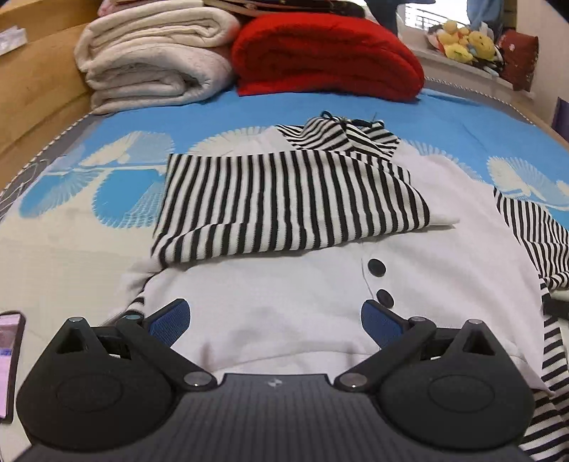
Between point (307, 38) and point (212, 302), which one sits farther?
point (307, 38)

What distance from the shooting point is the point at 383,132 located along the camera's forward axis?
41.5 cm

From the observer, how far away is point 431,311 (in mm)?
208

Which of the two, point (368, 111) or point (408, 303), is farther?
point (368, 111)

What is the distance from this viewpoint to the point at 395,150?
15.79 inches

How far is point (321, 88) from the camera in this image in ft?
2.250

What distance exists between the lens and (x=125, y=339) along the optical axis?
75 mm

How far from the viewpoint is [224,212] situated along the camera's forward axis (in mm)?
299

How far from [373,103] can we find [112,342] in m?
0.773

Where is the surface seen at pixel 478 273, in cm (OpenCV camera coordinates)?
(20.7, 3.8, 21.4)

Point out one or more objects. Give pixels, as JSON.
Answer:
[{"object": "phone", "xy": [11, 363]}]

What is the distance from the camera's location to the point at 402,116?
0.581 metres

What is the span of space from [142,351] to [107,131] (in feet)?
2.581

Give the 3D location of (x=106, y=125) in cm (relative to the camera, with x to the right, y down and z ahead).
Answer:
(-53.2, -34.8, 65.2)

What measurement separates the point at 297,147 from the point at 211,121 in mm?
288

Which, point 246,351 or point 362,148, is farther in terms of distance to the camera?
point 362,148

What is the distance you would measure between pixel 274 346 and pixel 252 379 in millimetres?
139

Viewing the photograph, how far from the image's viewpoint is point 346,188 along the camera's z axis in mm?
301
